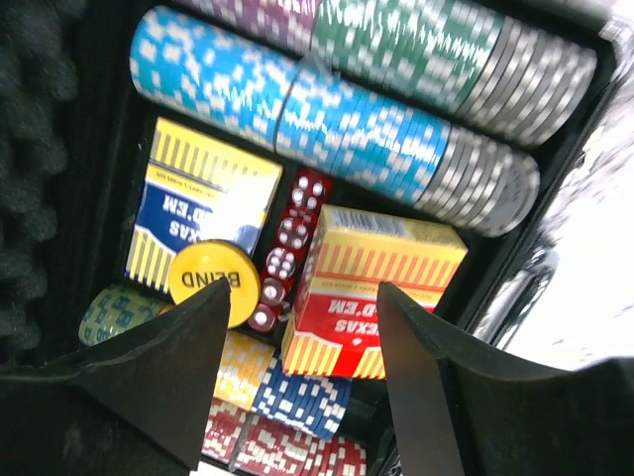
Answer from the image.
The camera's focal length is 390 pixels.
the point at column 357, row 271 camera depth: 0.171 meters
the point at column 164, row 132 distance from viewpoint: 0.189 meters
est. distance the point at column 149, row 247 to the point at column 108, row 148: 0.055 meters
